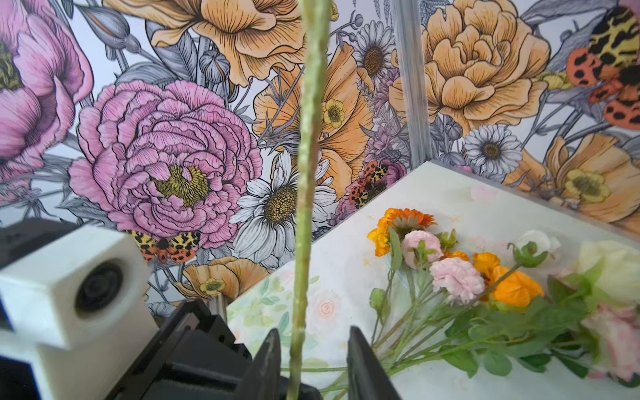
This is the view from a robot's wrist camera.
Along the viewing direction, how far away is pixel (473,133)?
54 cm
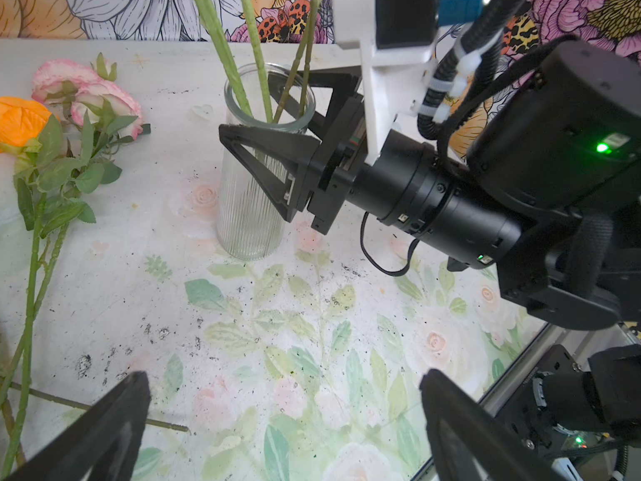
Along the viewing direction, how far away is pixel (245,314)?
32 cm
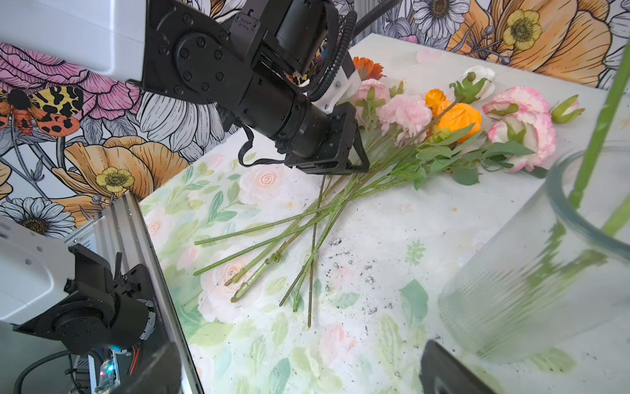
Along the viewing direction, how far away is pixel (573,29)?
43 cm
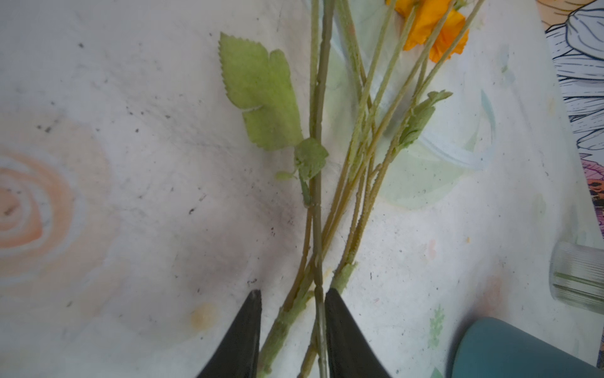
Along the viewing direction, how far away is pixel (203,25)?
10 cm
